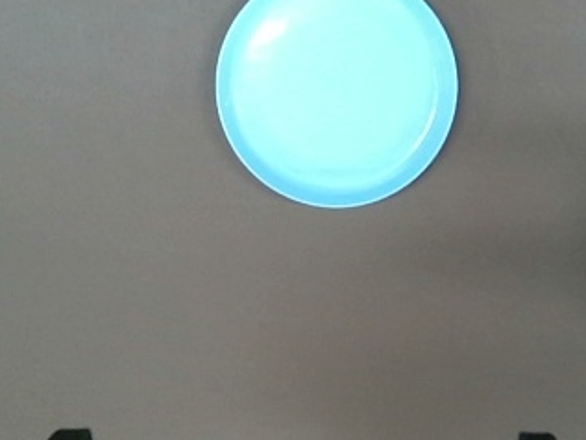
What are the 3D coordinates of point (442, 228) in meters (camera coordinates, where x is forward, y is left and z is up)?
(0.582, -0.123, -0.007)

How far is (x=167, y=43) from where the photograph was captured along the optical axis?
0.57 m

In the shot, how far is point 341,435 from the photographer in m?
0.63

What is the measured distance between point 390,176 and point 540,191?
124 mm

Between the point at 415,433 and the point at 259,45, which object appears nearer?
the point at 259,45

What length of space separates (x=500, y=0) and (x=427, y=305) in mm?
253

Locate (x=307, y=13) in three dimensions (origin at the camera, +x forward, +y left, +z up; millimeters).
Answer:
(549, -12, 159)

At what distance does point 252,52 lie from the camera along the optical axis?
557mm

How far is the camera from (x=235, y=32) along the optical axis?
54.8cm

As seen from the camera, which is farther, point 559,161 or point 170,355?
point 170,355

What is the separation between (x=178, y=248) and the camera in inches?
23.72

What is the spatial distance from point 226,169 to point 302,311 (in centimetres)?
13.5

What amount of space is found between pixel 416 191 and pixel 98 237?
26.4 centimetres

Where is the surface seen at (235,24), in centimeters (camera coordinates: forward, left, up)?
(54.5, 4.3, 14.8)

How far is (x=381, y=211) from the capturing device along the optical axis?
1.912ft

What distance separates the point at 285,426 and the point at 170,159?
9.82 inches

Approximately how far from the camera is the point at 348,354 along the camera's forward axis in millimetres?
611

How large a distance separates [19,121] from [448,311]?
1.256ft

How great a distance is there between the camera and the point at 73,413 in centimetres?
64.2

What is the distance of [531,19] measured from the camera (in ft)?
1.77

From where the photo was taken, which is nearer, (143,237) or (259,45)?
(259,45)
